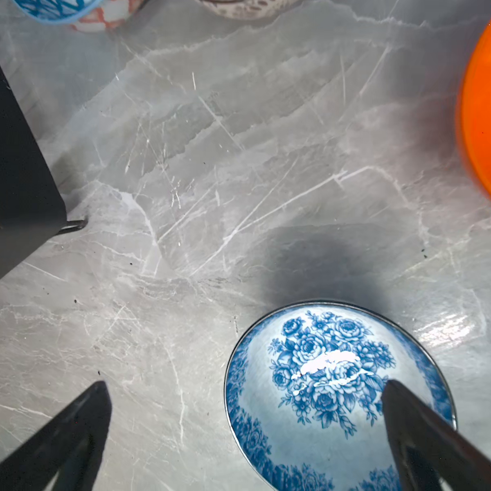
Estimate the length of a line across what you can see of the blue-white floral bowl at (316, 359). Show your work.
Physical size ≈ 11.8 cm
Opposite edges: (225, 396), (451, 396)
Size in pixels = 451 − 225 = 226 px
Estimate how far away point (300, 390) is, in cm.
19.9
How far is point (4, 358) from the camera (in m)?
0.311
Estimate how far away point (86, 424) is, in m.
0.080
